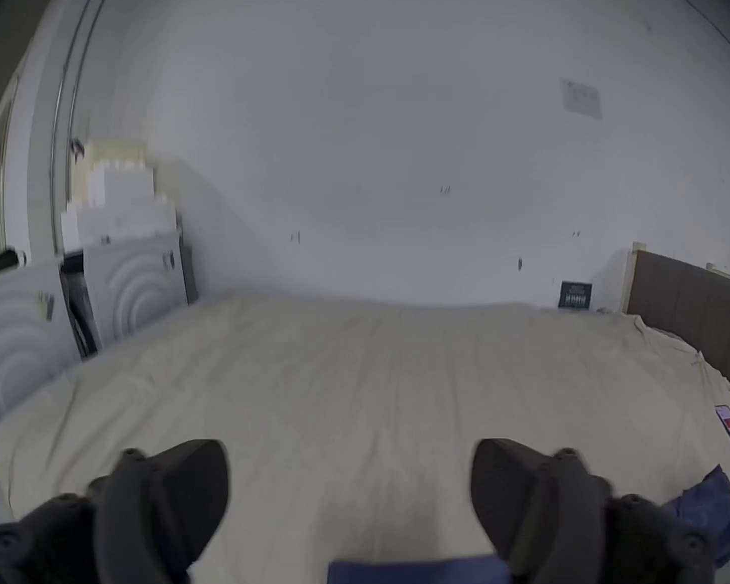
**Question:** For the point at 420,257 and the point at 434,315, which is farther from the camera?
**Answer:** the point at 420,257

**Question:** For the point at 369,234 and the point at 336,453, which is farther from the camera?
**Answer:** the point at 369,234

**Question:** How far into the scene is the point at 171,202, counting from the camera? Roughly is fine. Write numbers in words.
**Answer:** one thousand one hundred eighty-one millimetres

